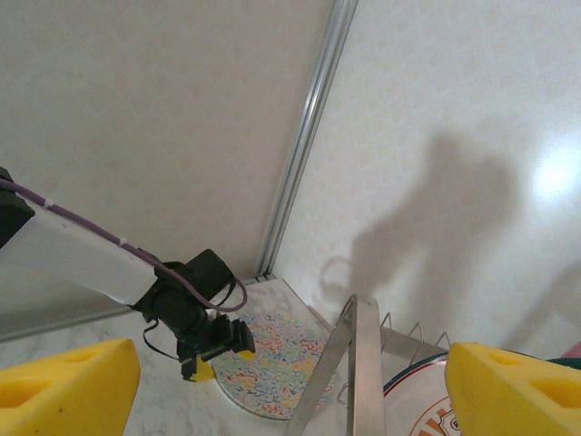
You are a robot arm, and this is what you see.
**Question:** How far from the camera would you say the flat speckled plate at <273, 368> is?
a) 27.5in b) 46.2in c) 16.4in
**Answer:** a)

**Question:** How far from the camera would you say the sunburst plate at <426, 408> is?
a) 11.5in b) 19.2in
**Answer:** a)

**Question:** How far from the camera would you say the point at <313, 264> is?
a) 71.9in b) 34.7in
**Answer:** b)

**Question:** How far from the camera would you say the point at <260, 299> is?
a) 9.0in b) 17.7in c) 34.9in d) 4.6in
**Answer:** c)

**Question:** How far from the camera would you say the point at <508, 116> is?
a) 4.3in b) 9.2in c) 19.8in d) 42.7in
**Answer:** c)

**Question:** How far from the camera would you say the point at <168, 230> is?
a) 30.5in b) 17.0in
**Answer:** a)

